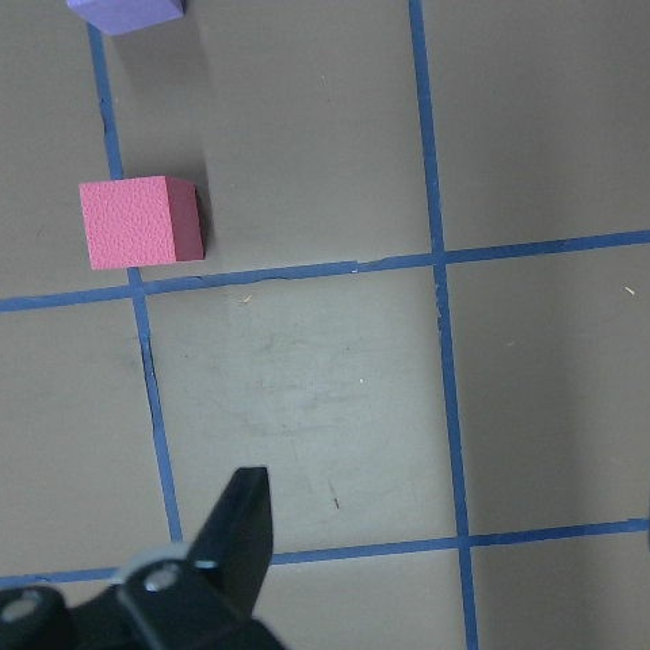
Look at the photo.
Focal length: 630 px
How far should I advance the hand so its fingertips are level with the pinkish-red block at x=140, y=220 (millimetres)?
The pinkish-red block at x=140, y=220 is 285 mm ahead.
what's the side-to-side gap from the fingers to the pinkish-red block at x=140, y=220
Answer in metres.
Maybe 0.206 m left.
